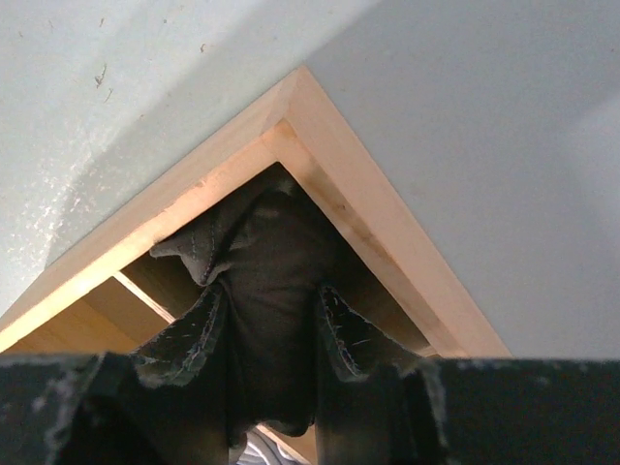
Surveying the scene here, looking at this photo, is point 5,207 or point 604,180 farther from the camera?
point 5,207

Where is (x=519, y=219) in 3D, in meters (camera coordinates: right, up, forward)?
(0.075, 0.005, 0.155)

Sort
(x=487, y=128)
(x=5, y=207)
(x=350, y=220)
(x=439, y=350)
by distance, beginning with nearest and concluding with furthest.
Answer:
(x=350, y=220), (x=439, y=350), (x=487, y=128), (x=5, y=207)

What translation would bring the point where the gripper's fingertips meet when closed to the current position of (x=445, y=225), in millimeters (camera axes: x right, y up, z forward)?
(63, 20, 10)

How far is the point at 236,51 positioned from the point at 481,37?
7.2 centimetres

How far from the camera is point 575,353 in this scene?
0.192 metres

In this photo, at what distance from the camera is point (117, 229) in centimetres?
12.8

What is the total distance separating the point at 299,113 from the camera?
0.314ft

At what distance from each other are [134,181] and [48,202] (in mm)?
43

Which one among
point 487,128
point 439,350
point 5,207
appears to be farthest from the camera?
point 5,207

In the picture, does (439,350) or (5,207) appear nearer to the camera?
(439,350)

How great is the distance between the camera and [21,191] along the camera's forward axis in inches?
6.46

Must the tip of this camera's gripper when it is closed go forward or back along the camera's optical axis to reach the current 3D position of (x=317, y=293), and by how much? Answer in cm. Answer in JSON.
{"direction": "back", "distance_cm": 3.0}

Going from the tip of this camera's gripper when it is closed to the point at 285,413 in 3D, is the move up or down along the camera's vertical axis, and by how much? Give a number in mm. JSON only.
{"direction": "down", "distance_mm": 31}

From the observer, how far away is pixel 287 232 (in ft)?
0.383

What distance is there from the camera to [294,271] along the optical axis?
0.383 ft

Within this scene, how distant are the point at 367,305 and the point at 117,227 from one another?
8.5cm

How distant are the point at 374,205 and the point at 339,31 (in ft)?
0.176

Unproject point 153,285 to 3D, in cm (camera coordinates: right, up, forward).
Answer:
(-5.3, -1.8, 13.7)

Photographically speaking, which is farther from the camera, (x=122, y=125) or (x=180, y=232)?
(x=122, y=125)

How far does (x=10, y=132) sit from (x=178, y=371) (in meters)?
0.140

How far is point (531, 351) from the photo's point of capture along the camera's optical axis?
193 millimetres

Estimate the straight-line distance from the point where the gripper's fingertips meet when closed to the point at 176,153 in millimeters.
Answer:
59

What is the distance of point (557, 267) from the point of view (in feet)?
0.545

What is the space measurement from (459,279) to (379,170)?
6.1 centimetres

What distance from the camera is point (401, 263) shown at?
0.104m

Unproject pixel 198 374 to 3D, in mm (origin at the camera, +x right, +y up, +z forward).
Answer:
(-17, -21, 61)
